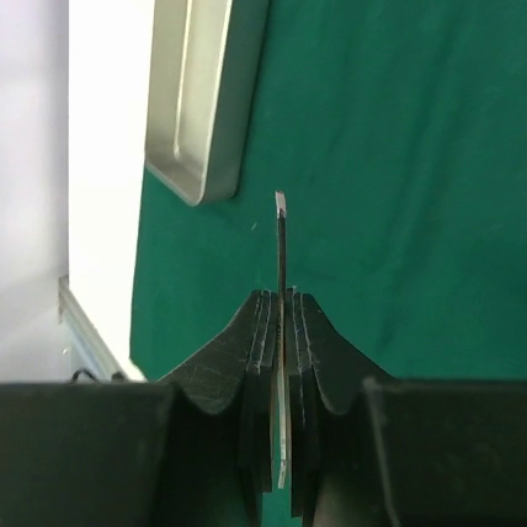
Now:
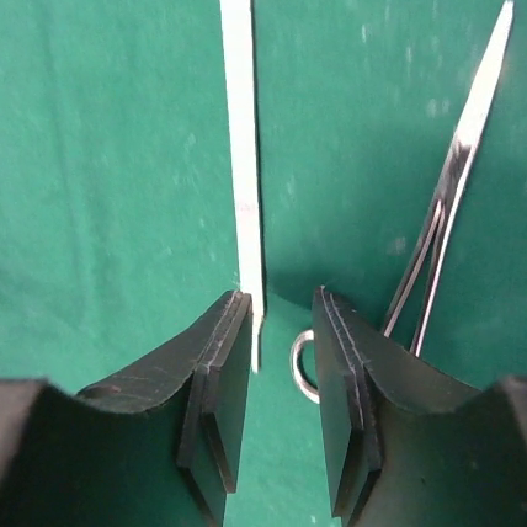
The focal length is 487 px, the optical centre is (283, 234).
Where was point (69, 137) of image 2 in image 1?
[435, 118]
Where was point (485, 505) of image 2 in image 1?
on the gripper
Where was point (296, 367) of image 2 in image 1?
out of view
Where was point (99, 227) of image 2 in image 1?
[432, 195]
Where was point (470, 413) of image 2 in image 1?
on the gripper
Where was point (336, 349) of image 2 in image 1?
on the gripper
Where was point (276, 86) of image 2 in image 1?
out of view
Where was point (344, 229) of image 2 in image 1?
out of view
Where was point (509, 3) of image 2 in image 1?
out of view
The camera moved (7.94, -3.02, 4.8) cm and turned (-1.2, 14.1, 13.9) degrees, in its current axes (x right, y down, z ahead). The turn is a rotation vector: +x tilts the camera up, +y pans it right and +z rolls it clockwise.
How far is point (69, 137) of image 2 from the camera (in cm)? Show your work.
In image 1: (435, 118)
Lens distortion: small
Corrected for the turn = (435, 118) rotated by (1.2, -14.1, -13.9) degrees = (280, 94)
Shift in x = 280 - 69 = 211 px
Pixels from centre = 280 - 283 = -3 px
Depth = (focal length * move right - pixels from centre * move ahead) / shift = (487 * 7.94 - (-3) * 4.8) / 211 = (3866.78 - (-14.4)) / 211 = 3881.18 / 211 = 18.4 cm
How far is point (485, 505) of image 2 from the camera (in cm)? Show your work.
In image 1: it moves with the camera, so can't triangulate
Estimated depth ≈ 3.5 cm
